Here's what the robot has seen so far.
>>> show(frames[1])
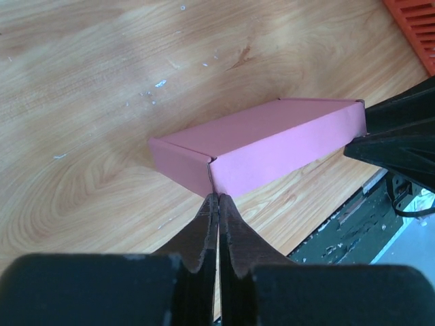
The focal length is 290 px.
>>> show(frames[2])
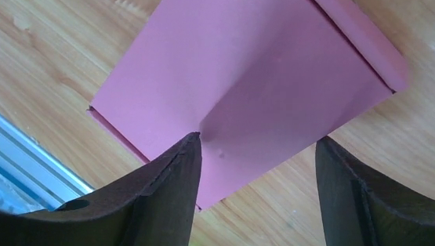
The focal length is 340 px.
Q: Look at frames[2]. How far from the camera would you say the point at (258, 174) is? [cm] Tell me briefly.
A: The point at (258, 174) is at a depth of 15.7 centimetres.
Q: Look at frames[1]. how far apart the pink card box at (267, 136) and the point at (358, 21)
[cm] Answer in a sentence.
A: Measured in 3D, the distance from the pink card box at (267, 136) to the point at (358, 21) is 22.9 centimetres.
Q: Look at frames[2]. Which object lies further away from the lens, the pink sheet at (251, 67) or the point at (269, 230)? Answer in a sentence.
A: Between the pink sheet at (251, 67) and the point at (269, 230), the more distant from the lens is the point at (269, 230).
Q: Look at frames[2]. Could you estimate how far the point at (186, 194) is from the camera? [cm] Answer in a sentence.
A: The point at (186, 194) lies at roughly 12.3 centimetres from the camera.
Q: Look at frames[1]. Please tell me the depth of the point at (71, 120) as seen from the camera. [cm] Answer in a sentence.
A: The z-distance from the camera to the point at (71, 120) is 17.7 centimetres.
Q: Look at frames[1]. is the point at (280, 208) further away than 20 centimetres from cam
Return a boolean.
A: True
